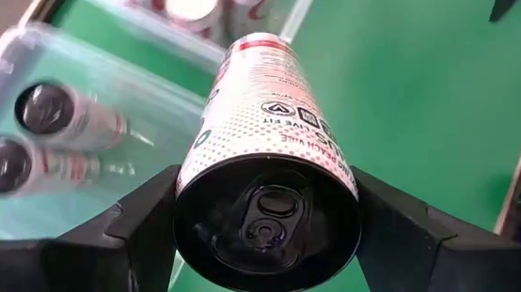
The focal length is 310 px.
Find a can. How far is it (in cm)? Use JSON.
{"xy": [266, 157], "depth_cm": 8.2}
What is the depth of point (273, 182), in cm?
8.5
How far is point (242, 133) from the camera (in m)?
0.091
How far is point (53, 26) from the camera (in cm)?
46.4
